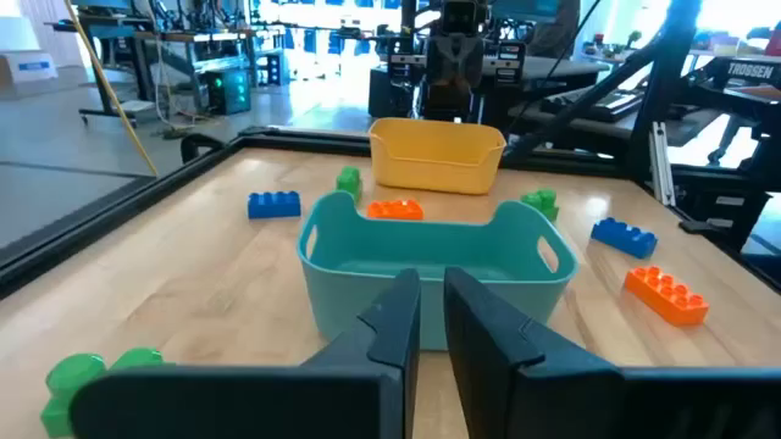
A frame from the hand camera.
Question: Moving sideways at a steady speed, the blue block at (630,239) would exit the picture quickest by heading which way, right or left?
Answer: Right

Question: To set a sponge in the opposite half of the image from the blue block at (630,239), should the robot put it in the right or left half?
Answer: Left

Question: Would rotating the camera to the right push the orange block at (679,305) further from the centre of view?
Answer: No

